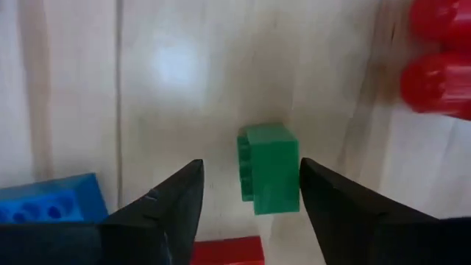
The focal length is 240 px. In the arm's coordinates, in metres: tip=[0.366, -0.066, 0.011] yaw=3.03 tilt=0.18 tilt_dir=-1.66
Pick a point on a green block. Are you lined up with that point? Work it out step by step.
Green block: at (267, 143)
Where the gripper would land: (257, 171)
Offset right in the image ~ 0.002 m
Offset up in the image ~ 0.016 m
Image right, in the arm's axes = (cos(yaw), sin(yaw)) = (cos(3.03), sin(3.03)) = (-0.994, 0.111)
Image up, in the arm's axes = (-sin(yaw), cos(yaw)) = (-0.111, -0.994)
Move = offset right * image right + offset up * image up = 0.002 * (-0.994, 0.111) + 0.016 * (-0.111, -0.994) = (-0.004, -0.016) m
Target = tip + move = (0.366, -0.066) + (-0.004, -0.016) = (0.362, -0.082) m
Length of the move = sqrt((-0.004)**2 + (-0.016)**2) = 0.016 m
Lined up (within 0.02 m)? 0.016 < 0.02, so yes
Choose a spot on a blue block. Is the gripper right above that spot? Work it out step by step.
Blue block: at (64, 199)
Where the gripper would land: (257, 171)
Offset right in the image ~ -0.092 m
Offset up in the image ~ -0.015 m
Image right, in the arm's axes = (cos(yaw), sin(yaw)) = (cos(3.03), sin(3.03)) = (-0.994, 0.111)
Image up, in the arm's axes = (-sin(yaw), cos(yaw)) = (-0.111, -0.994)
Move = offset right * image right + offset up * image up = -0.092 * (-0.994, 0.111) + (-0.015) * (-0.111, -0.994) = (0.093, 0.005) m
Target = tip + move = (0.366, -0.066) + (0.093, 0.005) = (0.459, -0.061) m
Length of the move = sqrt(0.093**2 + 0.005**2) = 0.093 m
Lined up (within 0.02 m)? 0.093 >= 0.02, so no
